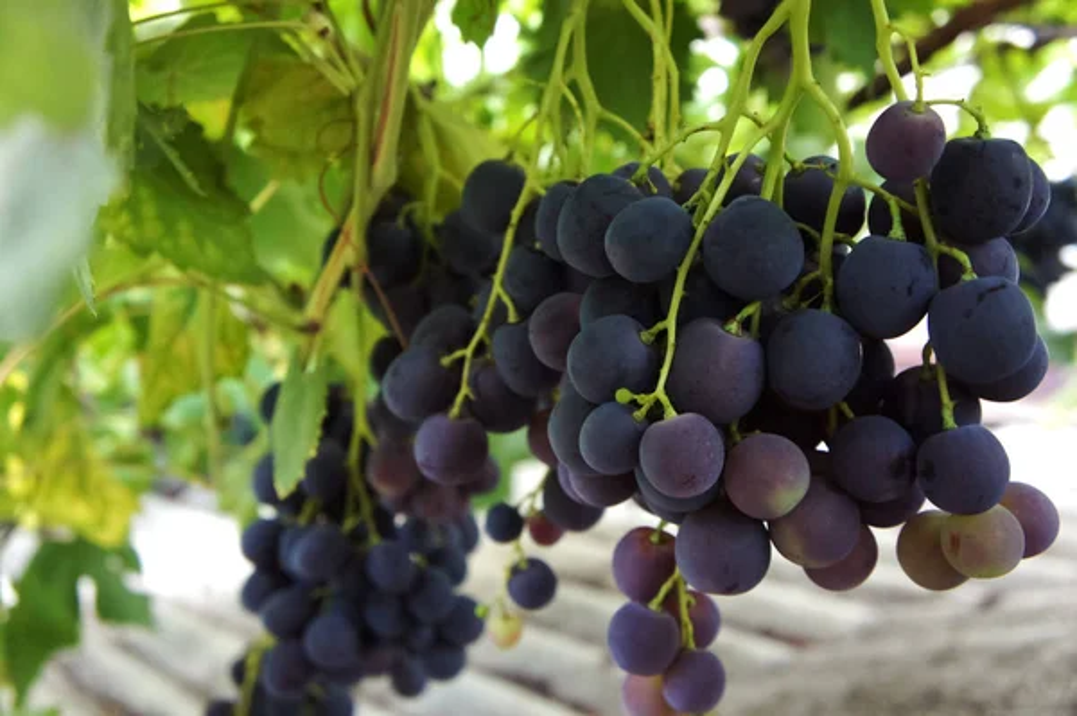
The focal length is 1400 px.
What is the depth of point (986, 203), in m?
0.30
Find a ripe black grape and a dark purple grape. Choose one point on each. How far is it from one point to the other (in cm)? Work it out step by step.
Ripe black grape: pixel (982, 329), depth ≈ 28.9 cm
Dark purple grape: pixel (905, 142), depth ≈ 30.0 cm
Difference across the image ≈ 4.2 cm
Depth difference = 30.0 − 28.9 = 1.1 cm
Total distance = √(difference across the image² + depth difference²) = √(4.2² + 1.1²) = 4.3 cm
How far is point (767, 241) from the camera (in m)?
0.29
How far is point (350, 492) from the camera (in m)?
0.52
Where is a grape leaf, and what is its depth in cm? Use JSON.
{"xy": [183, 207], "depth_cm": 42.4}
